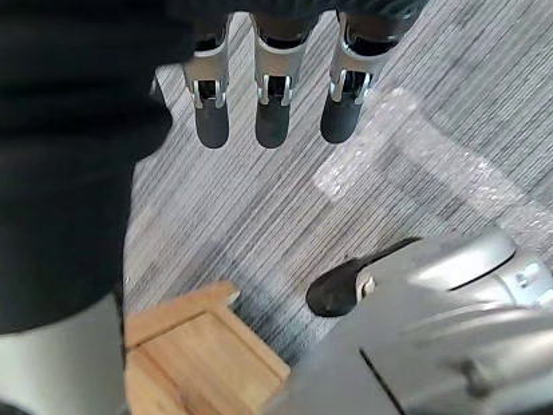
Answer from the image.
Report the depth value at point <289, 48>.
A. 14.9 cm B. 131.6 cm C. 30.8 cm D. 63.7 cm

A

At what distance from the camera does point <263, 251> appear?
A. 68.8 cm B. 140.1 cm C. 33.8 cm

A

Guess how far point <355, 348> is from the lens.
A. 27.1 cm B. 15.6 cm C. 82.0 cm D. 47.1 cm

B

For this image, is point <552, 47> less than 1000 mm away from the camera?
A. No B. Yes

B

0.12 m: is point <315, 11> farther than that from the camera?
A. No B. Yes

A

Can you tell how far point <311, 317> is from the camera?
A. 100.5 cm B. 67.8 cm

B

